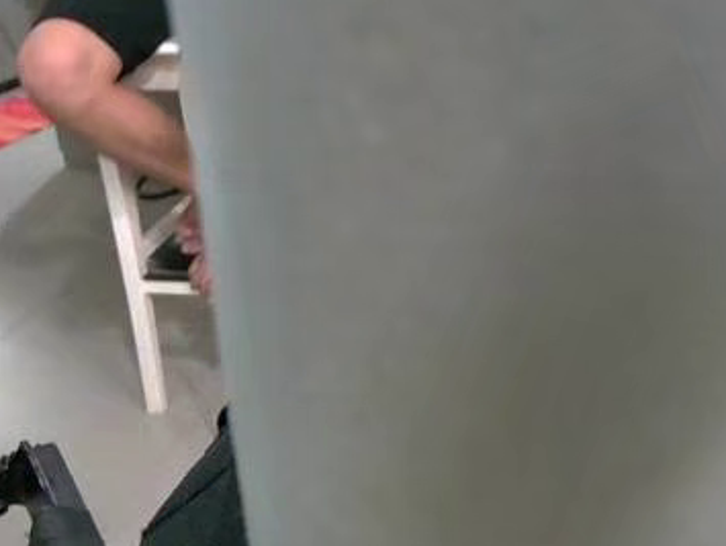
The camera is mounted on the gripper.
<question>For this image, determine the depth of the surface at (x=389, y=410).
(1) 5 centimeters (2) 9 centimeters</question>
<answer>1</answer>
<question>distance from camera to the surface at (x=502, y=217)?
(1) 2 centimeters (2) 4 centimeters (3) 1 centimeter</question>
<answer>2</answer>
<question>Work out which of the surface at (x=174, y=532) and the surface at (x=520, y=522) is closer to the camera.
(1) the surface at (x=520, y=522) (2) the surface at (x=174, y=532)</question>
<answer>1</answer>
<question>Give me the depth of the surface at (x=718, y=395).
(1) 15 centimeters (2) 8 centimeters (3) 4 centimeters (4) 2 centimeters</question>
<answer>3</answer>
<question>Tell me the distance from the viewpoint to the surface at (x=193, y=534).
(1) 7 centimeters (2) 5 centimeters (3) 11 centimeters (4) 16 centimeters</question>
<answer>1</answer>
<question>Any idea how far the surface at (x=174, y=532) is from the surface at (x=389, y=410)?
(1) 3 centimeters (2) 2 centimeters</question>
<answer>1</answer>
